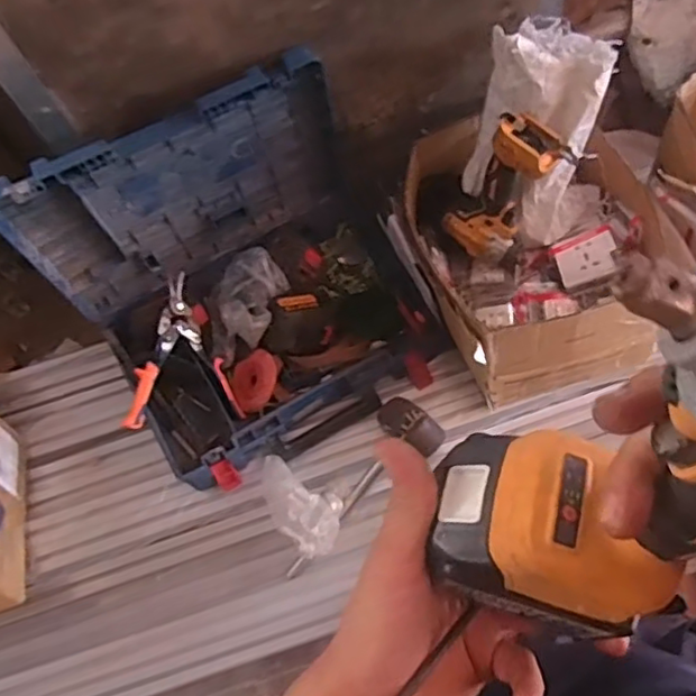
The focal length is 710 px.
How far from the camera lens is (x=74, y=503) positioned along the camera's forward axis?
1.17m

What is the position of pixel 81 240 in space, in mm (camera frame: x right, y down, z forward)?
(-368, -148, 1035)

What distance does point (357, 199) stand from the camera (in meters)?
1.20

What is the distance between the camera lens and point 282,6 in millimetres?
892

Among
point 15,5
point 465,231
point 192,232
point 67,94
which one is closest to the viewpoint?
point 15,5

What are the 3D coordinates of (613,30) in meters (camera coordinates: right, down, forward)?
(0.654, -0.779, 1.713)

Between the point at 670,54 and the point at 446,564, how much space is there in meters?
1.71

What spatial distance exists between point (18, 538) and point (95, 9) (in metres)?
0.72

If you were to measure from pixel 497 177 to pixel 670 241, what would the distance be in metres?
0.26

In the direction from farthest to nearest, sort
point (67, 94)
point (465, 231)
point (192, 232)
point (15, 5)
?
point (192, 232), point (465, 231), point (67, 94), point (15, 5)

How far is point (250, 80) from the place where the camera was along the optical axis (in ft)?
3.03

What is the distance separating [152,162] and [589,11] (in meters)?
1.24

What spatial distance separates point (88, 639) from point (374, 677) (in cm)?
98.3

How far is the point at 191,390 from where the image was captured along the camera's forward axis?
1.17 metres

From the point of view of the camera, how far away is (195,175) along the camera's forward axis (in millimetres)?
1042

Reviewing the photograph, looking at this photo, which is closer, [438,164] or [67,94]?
[67,94]

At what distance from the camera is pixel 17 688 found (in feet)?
3.71

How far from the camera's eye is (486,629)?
0.37 metres

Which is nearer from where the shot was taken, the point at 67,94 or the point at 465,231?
the point at 67,94

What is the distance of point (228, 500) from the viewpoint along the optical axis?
1108 mm

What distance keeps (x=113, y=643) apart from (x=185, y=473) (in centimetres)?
34.9

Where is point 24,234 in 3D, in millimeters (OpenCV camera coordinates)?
(-420, -148, 980)
